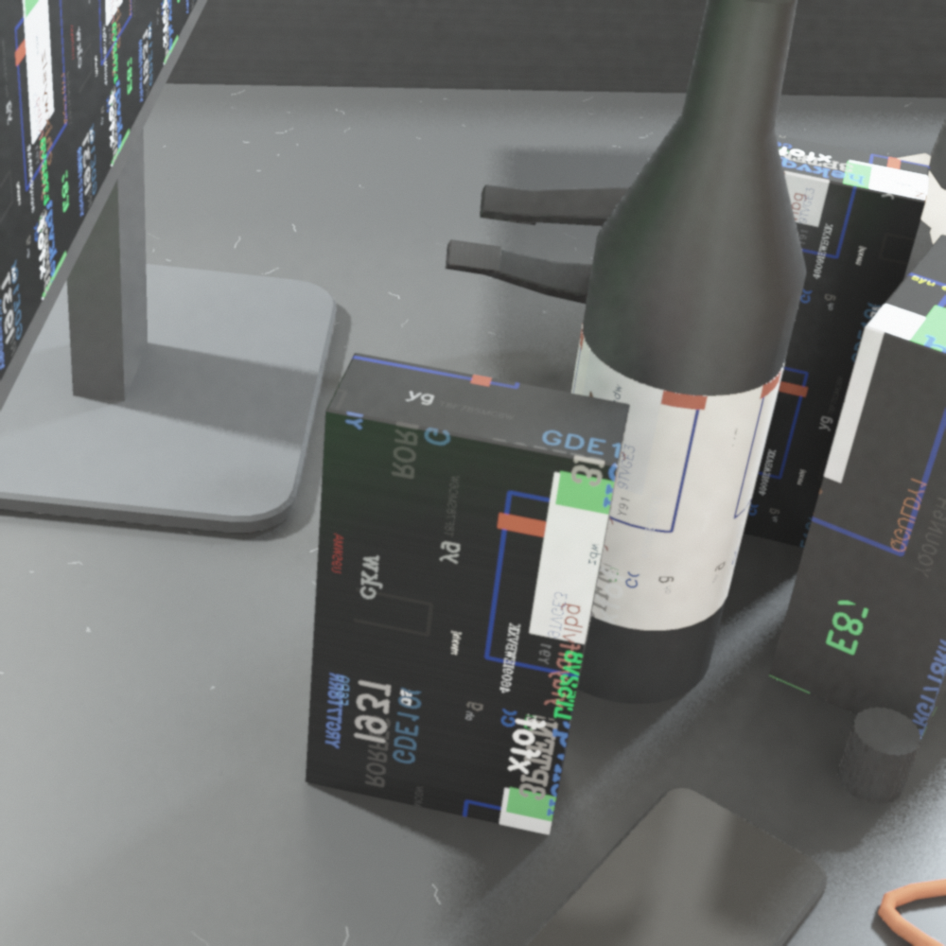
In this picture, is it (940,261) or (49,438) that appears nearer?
(940,261)

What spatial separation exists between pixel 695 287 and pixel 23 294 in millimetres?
225

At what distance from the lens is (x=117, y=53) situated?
64.4 cm

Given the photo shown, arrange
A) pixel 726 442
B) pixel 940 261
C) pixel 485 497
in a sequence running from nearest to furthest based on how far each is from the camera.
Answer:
1. pixel 485 497
2. pixel 726 442
3. pixel 940 261

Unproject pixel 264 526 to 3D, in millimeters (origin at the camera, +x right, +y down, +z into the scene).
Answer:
(-93, 24, 726)

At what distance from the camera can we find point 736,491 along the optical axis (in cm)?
61.1

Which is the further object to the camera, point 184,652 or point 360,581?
point 184,652

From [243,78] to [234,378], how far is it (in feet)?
1.28

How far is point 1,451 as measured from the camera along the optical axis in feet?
2.43

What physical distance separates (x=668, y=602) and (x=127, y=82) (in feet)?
1.00

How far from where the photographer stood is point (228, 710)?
2.087 feet

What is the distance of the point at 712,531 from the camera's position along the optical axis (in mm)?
616

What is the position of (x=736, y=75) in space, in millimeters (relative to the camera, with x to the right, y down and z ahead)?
(86, -130, 530)

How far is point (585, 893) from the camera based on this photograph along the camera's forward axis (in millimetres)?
569

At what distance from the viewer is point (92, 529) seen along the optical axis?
719mm

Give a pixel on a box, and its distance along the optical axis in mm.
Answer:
(455, 586), 541 mm

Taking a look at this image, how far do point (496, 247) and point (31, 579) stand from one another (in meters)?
0.30

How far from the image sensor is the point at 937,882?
593 mm
